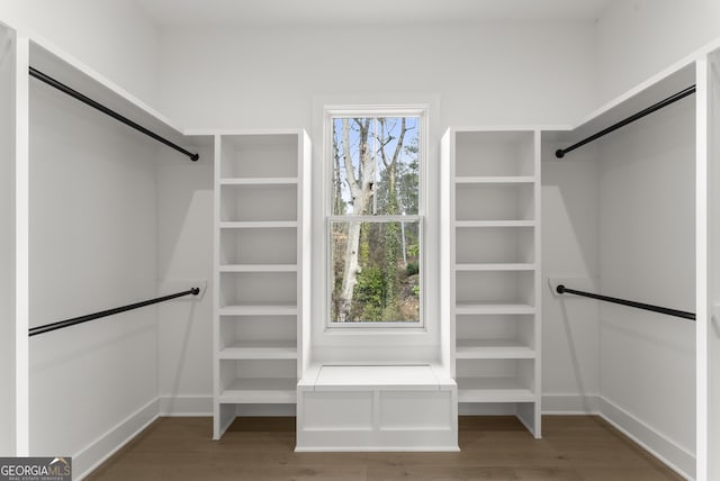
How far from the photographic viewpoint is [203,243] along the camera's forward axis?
3.16 m

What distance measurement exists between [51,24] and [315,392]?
235cm

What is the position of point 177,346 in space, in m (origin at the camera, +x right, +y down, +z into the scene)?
(-1.32, 0.76, 3.16)

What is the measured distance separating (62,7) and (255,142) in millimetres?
1209

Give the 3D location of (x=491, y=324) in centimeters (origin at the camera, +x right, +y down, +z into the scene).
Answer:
(94, 60, 314)

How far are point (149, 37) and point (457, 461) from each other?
3.37m

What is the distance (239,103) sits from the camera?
10.4 feet

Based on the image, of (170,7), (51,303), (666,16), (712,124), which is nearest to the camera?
(712,124)

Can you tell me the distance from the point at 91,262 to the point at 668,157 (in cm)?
323

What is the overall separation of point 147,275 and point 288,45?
190 centimetres

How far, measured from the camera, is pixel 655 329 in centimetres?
256

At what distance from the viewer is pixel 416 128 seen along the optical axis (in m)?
3.22

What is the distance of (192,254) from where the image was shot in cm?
316

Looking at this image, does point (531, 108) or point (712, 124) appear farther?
point (531, 108)

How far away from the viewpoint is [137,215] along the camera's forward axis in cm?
288

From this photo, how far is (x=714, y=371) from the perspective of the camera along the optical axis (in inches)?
61.0

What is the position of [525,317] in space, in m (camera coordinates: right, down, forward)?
(1.10, 0.51, 2.92)

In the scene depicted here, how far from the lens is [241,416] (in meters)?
3.11

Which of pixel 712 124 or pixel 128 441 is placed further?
pixel 128 441

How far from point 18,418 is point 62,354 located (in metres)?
0.88

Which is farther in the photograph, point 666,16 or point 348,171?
point 348,171

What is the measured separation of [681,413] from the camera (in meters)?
2.36

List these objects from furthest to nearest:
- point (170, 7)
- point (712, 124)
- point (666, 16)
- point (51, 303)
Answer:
point (170, 7)
point (666, 16)
point (51, 303)
point (712, 124)
